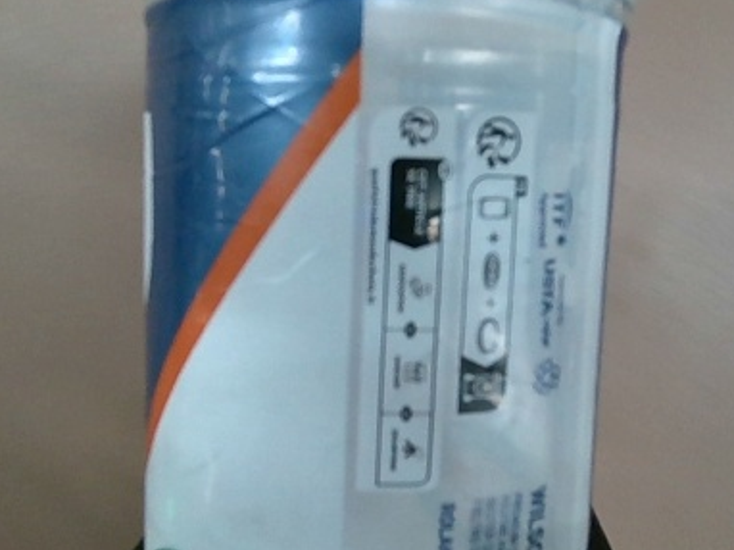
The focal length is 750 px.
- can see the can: yes
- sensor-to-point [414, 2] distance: 9 cm
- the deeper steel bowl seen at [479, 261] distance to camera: no deeper steel bowl in view
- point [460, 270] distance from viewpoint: 9 cm
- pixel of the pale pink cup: no pale pink cup in this image
